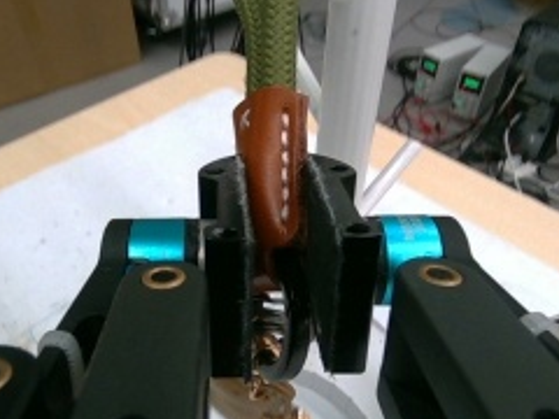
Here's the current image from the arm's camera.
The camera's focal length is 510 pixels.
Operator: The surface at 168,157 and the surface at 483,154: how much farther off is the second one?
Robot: 1.10 metres
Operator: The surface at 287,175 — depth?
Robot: 0.11 metres
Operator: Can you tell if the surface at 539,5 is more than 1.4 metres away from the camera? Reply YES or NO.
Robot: YES
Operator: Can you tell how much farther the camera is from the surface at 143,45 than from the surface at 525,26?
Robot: 0.71 metres
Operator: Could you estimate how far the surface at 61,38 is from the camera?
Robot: 1.66 metres
